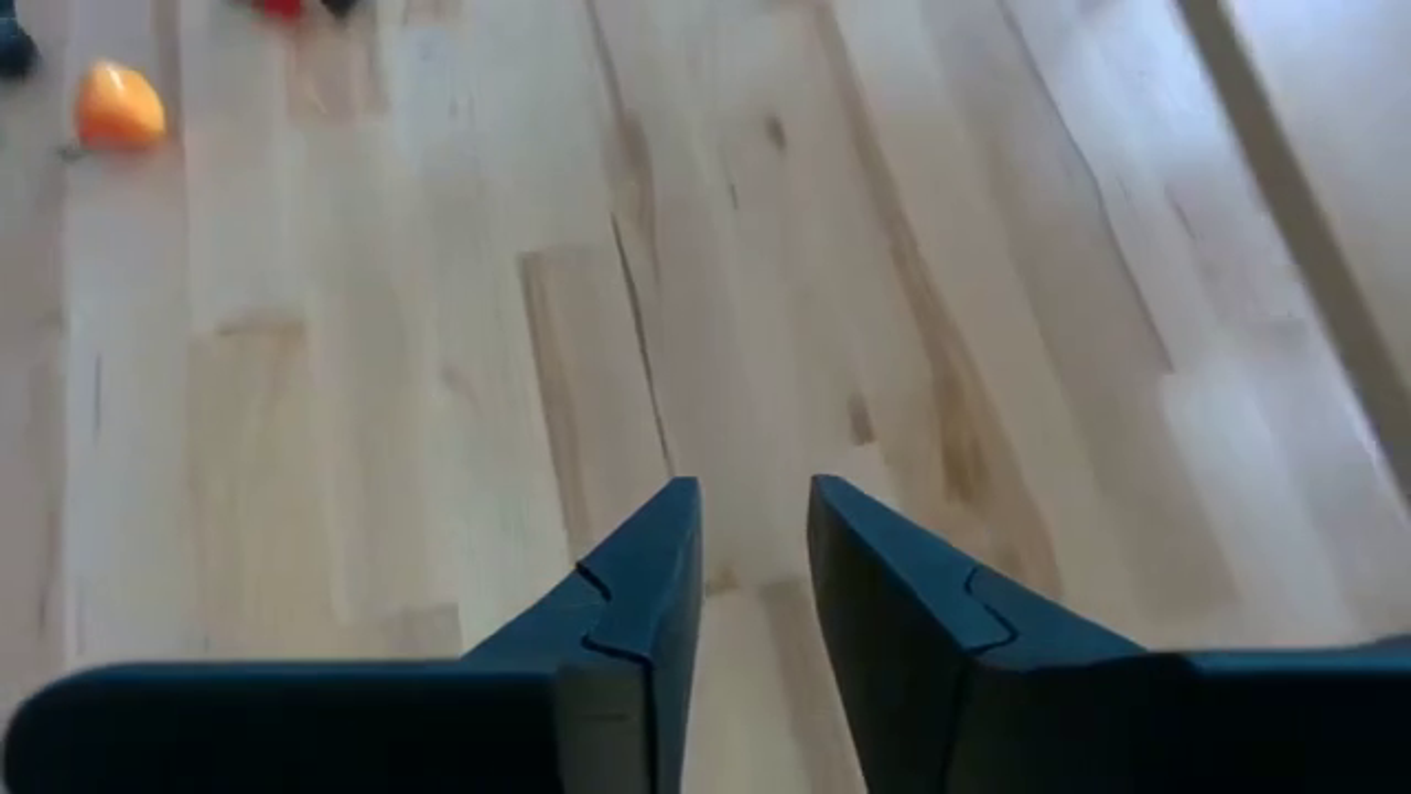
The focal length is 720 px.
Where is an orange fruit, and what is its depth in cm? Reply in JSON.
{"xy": [120, 113], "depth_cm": 28.7}
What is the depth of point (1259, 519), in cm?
30.4
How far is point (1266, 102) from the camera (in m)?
0.181
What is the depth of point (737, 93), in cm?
34.0
